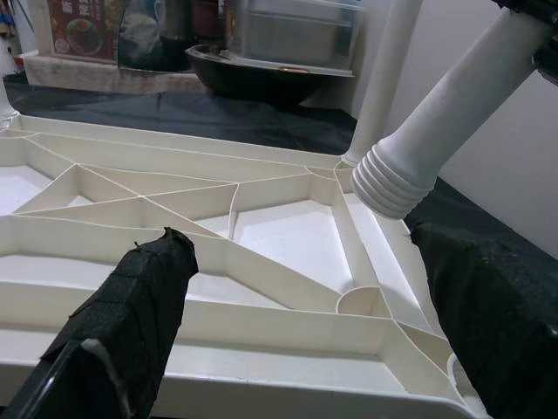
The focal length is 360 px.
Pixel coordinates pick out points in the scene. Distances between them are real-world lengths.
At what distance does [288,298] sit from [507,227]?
35.0 cm

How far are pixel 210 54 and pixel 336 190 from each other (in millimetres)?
599

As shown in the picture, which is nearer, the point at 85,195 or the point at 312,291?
the point at 312,291

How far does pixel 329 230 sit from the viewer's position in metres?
0.346

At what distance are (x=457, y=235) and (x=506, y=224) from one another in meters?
0.434

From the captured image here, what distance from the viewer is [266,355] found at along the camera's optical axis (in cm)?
19.9

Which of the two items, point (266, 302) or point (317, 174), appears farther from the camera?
point (317, 174)

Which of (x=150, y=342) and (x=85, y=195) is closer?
(x=150, y=342)

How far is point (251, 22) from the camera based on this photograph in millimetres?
716

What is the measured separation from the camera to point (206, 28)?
1005mm

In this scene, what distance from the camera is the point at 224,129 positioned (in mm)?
618

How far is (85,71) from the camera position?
3.032ft

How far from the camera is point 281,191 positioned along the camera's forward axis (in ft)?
1.220

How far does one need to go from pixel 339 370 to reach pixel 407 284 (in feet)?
0.358

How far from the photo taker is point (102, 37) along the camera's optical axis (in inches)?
36.55

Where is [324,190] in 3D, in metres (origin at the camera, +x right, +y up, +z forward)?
(0.048, 0.021, 0.393)

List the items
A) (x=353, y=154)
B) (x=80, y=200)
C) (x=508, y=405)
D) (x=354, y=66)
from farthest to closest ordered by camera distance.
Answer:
(x=354, y=66) → (x=353, y=154) → (x=80, y=200) → (x=508, y=405)

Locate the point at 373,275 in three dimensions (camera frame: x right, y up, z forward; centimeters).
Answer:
(6.6, -4.7, 25.4)

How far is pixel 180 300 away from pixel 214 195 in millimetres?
238

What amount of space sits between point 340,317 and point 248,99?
0.655 m

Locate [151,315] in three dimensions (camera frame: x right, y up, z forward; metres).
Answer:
(-0.027, -0.022, 0.073)

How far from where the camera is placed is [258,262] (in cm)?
24.7

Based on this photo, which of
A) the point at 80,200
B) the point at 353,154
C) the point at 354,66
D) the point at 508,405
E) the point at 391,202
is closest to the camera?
the point at 508,405
